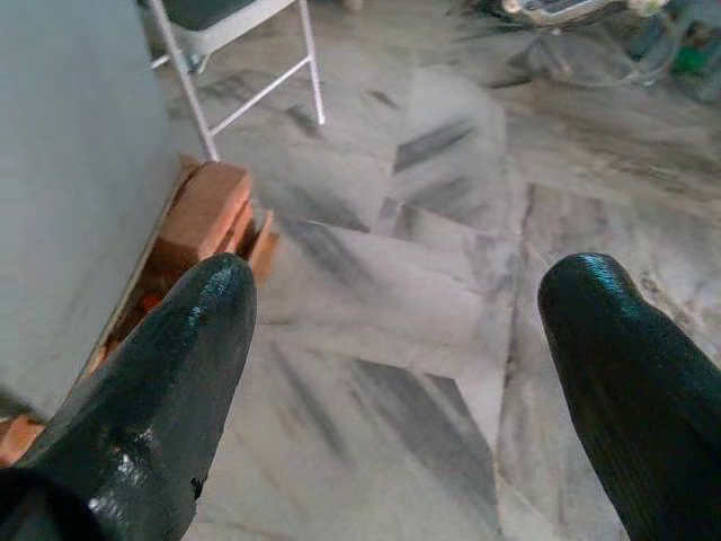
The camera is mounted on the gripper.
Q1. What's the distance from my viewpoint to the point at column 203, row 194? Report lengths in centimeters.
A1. The depth is 80.7 cm.

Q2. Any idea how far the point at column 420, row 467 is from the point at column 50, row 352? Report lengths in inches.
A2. Best guess: 22.5 in.

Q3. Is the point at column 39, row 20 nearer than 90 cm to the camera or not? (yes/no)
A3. yes

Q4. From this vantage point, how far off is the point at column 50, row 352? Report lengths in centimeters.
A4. The point at column 50, row 352 sits about 49.6 cm away.

